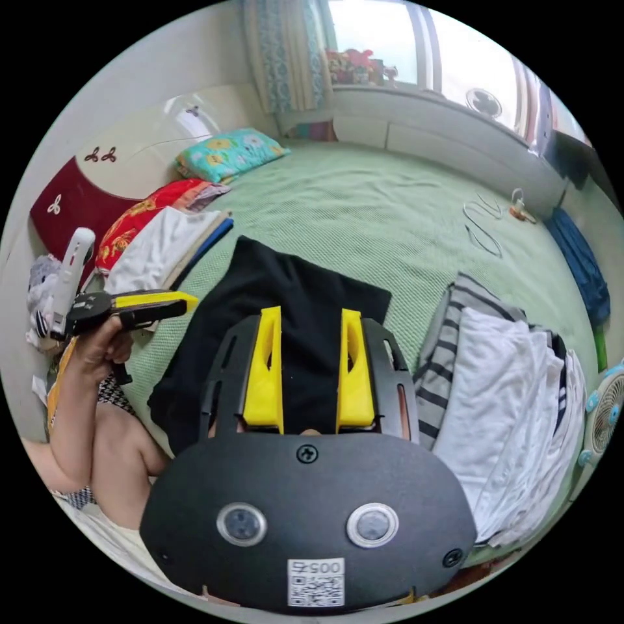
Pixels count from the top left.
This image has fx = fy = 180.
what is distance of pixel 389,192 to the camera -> ~46.3 centimetres
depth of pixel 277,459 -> ~4.3 centimetres
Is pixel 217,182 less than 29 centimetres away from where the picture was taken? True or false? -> false
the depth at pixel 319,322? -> ~25.9 centimetres
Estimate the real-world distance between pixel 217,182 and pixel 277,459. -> ~85.9 centimetres
